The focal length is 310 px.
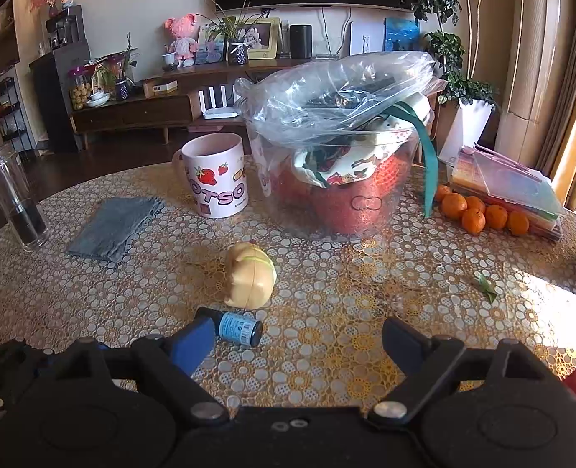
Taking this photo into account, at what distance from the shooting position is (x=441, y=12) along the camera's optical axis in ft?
3.668

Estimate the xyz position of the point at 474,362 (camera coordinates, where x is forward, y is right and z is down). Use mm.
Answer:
(68, 50, 35)

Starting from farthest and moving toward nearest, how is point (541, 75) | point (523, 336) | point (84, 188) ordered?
1. point (541, 75)
2. point (84, 188)
3. point (523, 336)

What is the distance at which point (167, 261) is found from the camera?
1.163 feet

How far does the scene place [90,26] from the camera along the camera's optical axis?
1.679m

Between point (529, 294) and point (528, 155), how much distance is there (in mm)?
1418

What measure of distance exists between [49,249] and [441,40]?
1.748m

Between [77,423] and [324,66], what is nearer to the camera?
[77,423]

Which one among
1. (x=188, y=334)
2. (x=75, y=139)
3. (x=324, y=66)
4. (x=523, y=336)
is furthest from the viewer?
(x=75, y=139)

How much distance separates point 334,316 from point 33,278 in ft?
1.374

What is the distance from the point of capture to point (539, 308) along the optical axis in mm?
261

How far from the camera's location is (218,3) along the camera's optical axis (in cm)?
144.6

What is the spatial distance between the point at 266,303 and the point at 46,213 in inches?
19.41

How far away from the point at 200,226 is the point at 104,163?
1873 millimetres

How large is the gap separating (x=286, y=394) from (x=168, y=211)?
318 millimetres

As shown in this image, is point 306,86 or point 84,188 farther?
point 84,188

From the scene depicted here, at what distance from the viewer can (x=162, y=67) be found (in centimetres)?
182.5

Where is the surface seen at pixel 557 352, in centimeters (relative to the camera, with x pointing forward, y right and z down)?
(21.5, 28.1, 12.0)

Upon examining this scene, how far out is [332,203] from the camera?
13.45 inches

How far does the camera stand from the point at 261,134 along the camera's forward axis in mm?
327

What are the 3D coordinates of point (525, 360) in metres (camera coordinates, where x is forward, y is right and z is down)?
(0.065, 0.068, 0.036)

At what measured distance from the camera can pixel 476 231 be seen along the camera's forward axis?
356 mm

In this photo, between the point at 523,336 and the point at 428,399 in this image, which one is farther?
the point at 523,336
